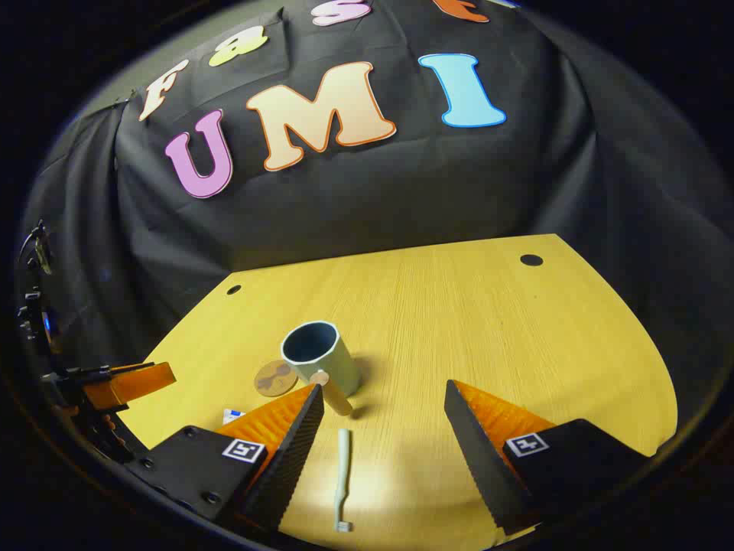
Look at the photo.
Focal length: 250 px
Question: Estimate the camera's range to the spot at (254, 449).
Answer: About 6 cm

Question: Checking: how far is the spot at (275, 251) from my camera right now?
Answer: About 72 cm

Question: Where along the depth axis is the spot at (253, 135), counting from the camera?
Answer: About 52 cm

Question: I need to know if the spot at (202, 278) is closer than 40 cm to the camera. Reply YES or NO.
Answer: NO

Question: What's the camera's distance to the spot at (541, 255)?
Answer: About 41 cm

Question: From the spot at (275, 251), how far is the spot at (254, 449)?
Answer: About 72 cm

